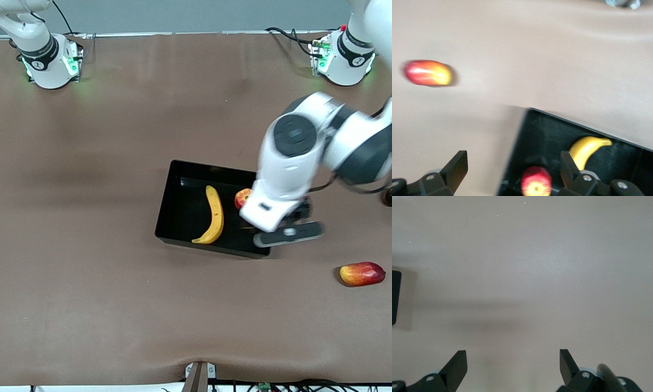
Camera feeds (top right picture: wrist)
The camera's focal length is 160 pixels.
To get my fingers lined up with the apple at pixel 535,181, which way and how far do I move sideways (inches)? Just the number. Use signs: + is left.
-1.4

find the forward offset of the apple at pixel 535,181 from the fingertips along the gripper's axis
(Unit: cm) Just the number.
17.2

